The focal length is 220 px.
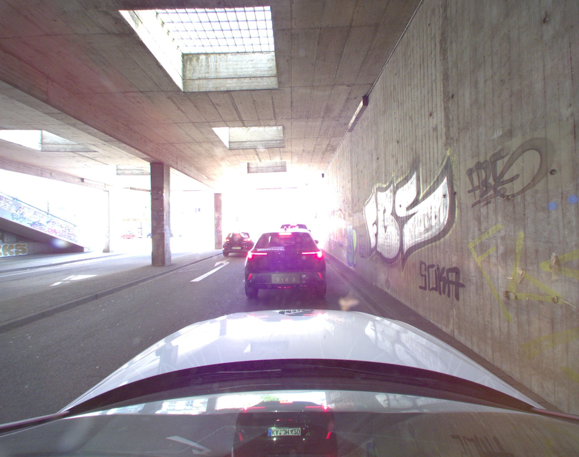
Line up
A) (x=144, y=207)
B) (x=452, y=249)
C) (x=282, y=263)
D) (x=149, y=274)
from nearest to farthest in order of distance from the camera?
(x=452, y=249) < (x=282, y=263) < (x=149, y=274) < (x=144, y=207)

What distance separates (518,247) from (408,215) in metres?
1.81

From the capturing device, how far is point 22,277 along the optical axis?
25.0ft

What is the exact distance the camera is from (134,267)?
898 cm

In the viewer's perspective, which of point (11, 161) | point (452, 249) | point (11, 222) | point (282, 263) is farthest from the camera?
point (11, 222)

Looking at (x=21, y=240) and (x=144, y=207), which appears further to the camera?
(x=144, y=207)

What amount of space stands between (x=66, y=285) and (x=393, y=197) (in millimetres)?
8456

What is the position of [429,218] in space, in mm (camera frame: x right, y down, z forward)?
(2029, -130, 3241)

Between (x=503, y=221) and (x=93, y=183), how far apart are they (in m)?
19.8

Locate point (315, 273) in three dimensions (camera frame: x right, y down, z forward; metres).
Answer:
(0.45, 0.95, 4.53)

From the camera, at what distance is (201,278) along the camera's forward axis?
6743mm

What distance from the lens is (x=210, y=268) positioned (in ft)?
28.1

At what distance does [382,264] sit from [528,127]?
3528mm

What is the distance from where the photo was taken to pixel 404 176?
3916 mm

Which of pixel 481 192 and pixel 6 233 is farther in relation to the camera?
pixel 6 233

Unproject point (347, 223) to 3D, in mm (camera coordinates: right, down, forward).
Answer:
(1993, -141, 7942)

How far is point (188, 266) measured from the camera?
9.05m

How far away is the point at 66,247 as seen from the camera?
50.8 ft

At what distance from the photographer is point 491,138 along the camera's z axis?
87.4 inches

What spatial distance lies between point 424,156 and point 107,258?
55.1 feet

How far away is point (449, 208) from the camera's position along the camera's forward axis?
281 cm

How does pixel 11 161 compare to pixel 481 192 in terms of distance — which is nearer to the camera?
pixel 481 192

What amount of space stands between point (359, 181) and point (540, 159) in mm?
4876
